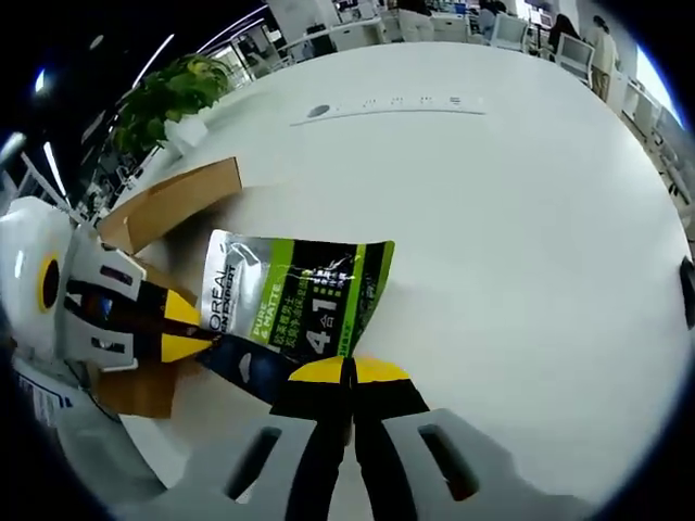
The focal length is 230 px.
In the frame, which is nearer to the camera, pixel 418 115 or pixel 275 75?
pixel 418 115

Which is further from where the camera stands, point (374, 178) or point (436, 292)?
point (374, 178)

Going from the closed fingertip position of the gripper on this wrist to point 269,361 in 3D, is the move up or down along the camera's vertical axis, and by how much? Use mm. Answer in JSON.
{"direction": "down", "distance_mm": 19}

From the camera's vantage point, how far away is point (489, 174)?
171 millimetres

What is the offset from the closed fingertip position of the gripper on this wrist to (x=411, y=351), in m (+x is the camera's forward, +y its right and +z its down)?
(0.001, 0.027, 0.003)

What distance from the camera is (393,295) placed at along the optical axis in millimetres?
149

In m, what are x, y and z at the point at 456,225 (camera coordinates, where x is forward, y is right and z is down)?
(0.158, 0.081, -0.024)

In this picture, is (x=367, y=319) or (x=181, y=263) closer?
(x=367, y=319)

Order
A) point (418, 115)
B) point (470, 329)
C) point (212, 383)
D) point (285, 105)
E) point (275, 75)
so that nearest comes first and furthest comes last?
point (470, 329) → point (212, 383) → point (418, 115) → point (285, 105) → point (275, 75)

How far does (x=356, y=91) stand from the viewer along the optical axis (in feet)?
1.06

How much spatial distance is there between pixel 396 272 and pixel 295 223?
105 mm

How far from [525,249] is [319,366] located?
0.16m

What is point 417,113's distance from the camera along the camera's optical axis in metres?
0.24

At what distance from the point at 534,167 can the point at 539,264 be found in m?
0.11

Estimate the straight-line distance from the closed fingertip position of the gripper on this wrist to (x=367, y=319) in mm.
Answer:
19

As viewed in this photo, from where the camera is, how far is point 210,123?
57.6 centimetres

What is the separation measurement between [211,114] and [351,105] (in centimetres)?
75.9

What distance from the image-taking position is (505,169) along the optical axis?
167 mm

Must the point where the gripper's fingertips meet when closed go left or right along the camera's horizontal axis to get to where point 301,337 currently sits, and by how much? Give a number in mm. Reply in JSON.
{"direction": "left", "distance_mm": 42}

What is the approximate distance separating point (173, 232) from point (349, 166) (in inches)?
11.57

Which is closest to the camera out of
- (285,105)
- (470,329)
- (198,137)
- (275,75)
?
(470,329)

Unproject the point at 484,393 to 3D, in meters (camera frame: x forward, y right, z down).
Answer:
(0.101, 0.082, 0.082)

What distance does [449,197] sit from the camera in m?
0.17

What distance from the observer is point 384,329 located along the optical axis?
14.0cm

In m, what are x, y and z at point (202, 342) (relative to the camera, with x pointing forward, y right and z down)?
(0.138, -0.110, 0.064)

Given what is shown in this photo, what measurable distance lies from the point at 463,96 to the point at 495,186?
197 millimetres

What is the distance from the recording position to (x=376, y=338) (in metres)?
0.14
